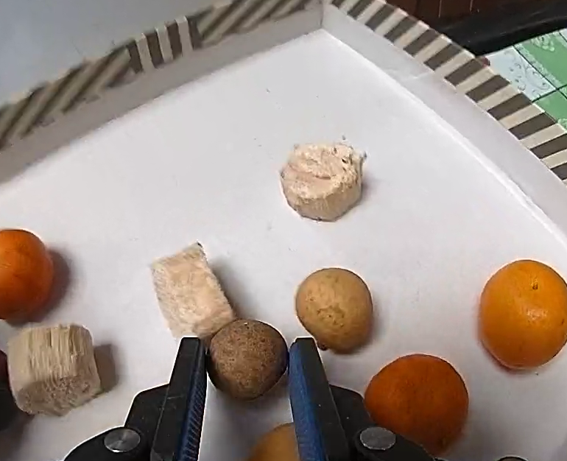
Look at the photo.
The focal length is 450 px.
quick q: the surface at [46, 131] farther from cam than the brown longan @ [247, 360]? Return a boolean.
True
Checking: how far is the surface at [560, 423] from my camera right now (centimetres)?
Roughly 12.3 cm from the viewpoint.
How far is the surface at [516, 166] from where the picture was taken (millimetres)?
It's about 172 mm away.
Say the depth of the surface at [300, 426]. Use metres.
Depth: 0.096 m.
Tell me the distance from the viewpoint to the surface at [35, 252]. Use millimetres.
It's 137 mm away.
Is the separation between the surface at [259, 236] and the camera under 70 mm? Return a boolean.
False
